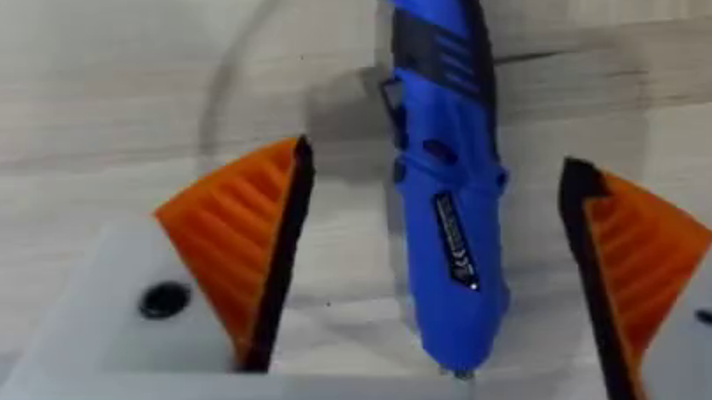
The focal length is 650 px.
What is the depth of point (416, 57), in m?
0.29
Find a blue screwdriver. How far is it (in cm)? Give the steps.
Pixel: (441, 162)
Endpoints: (394, 170), (499, 159)
Span in pixels = √((499 - 394)² + (170 - 159)²) = 106 px
Physical span ≈ 4.9 cm
Distance from the camera = focal length × physical span / span in pixels = 650 × 4.9 / 106 = 30.0 cm
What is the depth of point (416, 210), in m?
0.30
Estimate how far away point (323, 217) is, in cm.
33.2
